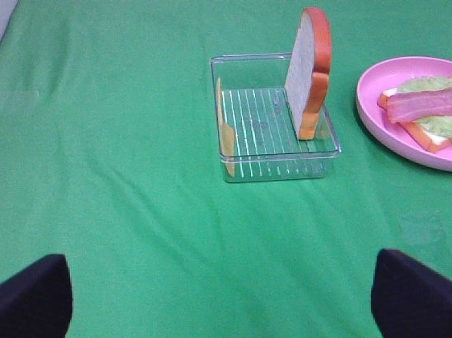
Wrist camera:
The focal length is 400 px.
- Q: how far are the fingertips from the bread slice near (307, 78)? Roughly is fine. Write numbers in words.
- three hundred seventy-two millimetres
